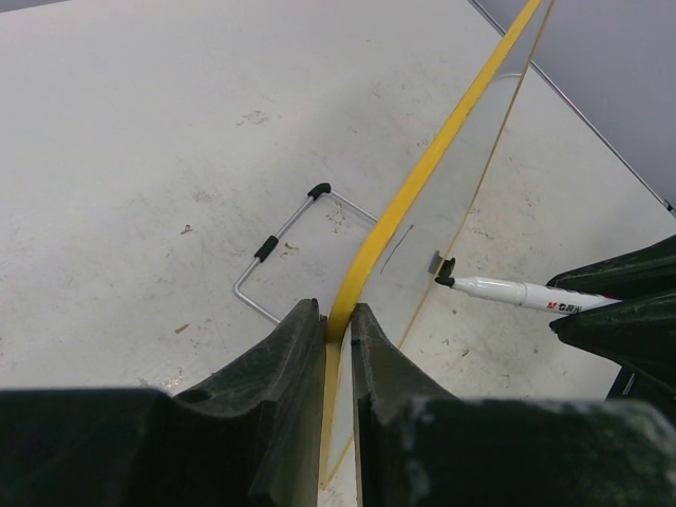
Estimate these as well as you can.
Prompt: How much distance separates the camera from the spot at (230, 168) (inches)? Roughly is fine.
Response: roughly 18 in

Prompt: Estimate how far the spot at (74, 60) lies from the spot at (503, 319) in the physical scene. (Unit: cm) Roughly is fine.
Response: roughly 52 cm

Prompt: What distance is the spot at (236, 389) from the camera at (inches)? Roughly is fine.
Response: roughly 3 in

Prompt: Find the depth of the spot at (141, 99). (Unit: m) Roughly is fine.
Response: roughly 0.46 m

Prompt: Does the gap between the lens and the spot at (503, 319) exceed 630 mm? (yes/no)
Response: no

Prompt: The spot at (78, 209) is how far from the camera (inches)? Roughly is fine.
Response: roughly 15 in

